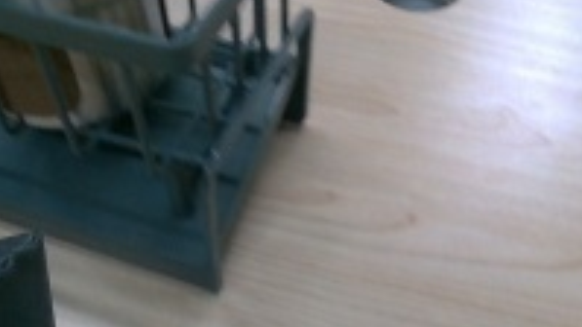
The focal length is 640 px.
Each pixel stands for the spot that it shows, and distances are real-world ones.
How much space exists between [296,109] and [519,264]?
0.362 ft

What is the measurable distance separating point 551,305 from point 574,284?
14mm

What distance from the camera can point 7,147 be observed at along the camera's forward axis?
245 mm

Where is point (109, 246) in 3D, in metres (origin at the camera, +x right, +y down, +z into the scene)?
(-0.065, 0.030, 0.228)

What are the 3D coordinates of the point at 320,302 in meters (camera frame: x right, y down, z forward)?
(0.010, 0.049, 0.221)

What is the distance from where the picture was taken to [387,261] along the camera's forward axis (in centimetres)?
23.3

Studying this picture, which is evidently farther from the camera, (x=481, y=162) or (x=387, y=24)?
(x=387, y=24)

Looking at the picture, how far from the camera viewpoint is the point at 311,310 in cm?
21.9

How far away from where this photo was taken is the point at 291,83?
0.247 meters

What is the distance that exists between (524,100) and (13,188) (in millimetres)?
221

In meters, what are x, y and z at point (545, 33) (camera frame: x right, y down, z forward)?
(0.131, -0.067, 0.328)

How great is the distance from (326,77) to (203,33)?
0.153m

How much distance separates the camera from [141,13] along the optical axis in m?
0.196

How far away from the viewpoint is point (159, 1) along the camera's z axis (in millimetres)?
210

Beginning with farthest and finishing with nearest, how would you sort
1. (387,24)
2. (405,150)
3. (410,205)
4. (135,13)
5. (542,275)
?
(387,24) → (405,150) → (410,205) → (542,275) → (135,13)

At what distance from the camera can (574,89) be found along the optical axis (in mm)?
299

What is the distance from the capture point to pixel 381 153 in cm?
27.1

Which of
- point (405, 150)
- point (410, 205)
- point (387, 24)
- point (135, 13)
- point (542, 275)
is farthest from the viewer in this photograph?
point (387, 24)

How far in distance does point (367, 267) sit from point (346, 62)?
0.119 metres

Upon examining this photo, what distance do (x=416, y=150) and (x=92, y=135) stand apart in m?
0.133

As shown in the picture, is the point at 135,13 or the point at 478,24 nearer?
the point at 135,13

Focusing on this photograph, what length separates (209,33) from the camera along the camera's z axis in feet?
0.518

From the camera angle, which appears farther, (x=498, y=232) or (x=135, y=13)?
(x=498, y=232)
